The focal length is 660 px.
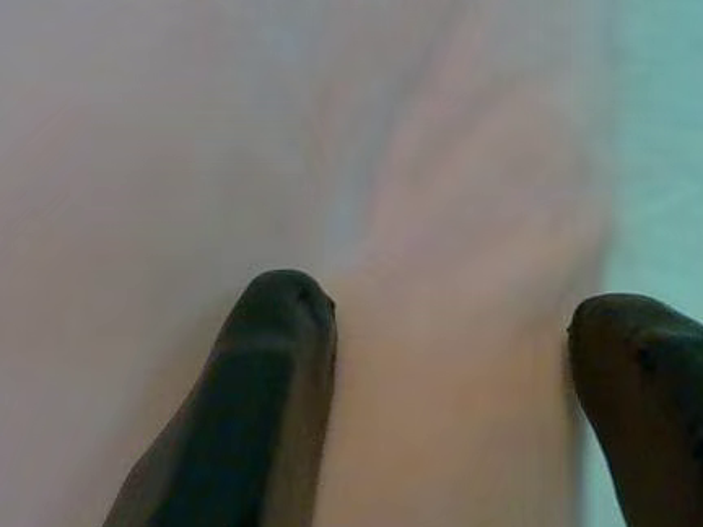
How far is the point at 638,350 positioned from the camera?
0.076 meters

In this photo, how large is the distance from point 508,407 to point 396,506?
2.2cm

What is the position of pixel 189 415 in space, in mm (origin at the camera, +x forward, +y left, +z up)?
(67, 16, -15)

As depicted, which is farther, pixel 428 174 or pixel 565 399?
pixel 428 174

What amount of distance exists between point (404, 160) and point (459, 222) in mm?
17

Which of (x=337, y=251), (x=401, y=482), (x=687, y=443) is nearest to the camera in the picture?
(x=687, y=443)

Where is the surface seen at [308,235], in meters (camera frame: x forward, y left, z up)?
(0.117, 0.007, 0.005)

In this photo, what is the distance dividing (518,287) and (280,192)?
0.047 meters

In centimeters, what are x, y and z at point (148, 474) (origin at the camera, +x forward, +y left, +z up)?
(6.3, 1.9, -2.0)

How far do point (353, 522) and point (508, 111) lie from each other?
0.243ft

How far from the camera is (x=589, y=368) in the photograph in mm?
89

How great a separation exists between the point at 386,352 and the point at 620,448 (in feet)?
0.125

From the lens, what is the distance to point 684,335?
2.89 inches

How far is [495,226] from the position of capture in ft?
0.390

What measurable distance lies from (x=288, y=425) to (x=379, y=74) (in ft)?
0.262

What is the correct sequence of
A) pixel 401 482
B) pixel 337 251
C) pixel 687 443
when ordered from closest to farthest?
pixel 687 443
pixel 401 482
pixel 337 251

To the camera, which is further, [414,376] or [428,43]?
[428,43]

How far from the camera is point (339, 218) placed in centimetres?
11.9

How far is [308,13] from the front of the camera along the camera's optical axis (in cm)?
12.6

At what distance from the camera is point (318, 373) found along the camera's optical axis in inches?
3.26

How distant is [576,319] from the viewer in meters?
0.097

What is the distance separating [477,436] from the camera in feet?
0.316

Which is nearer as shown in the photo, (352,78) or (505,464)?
(505,464)
